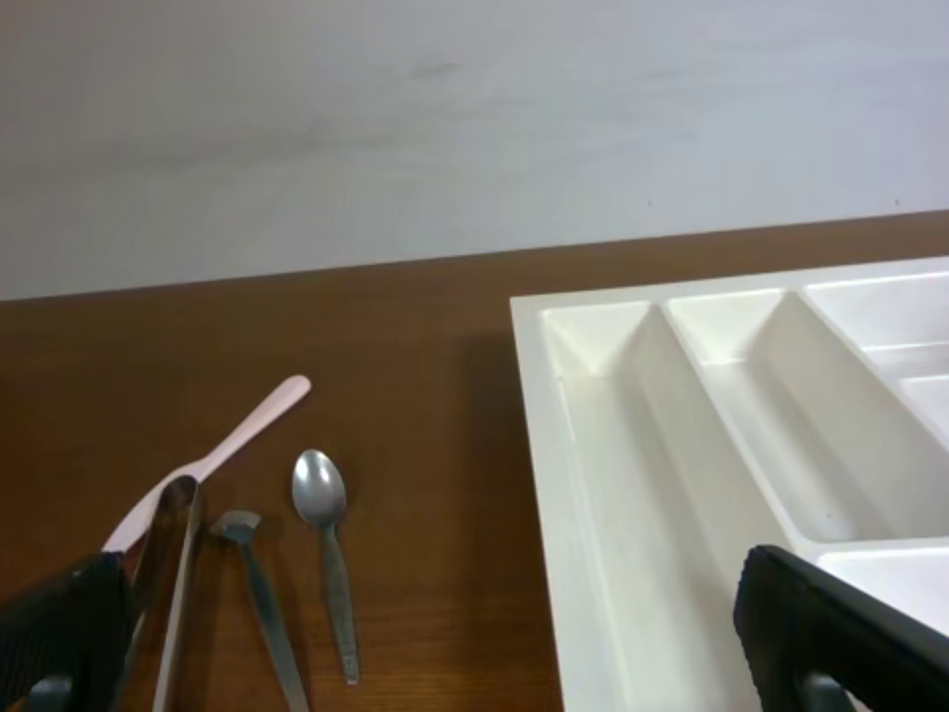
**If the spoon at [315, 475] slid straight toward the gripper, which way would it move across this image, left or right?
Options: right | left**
right

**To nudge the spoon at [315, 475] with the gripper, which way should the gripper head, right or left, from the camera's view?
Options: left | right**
left

